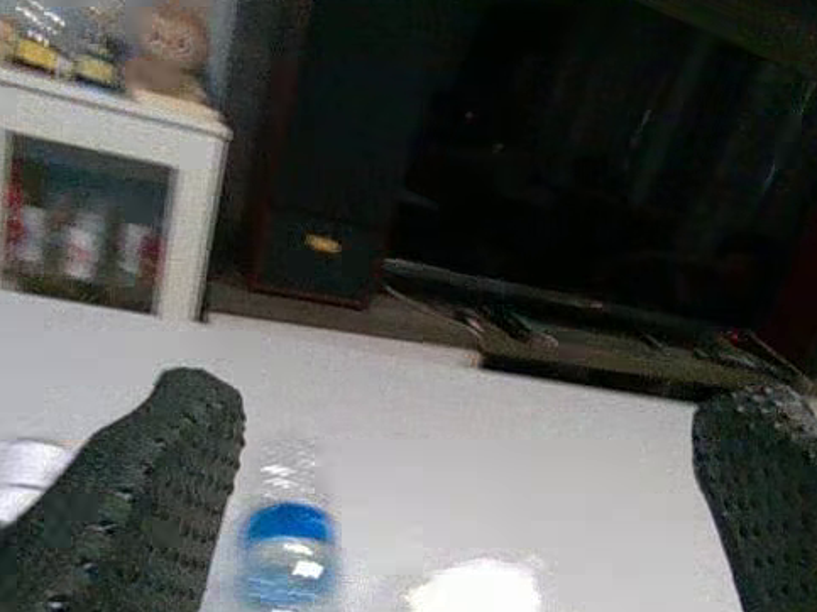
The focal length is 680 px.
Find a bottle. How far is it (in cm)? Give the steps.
Position in the image: (290, 535)
Endpoints: (242, 580), (337, 580)
Apparent span = 337 - 242 = 95 px
Real span ~ 4.5 cm
Depth = focal length * real span / apparent span = 680 * 4.5 / 95 = 32.2 cm
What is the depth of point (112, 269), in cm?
111.9
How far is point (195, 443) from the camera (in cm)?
8.1
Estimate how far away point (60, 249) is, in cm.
107.9
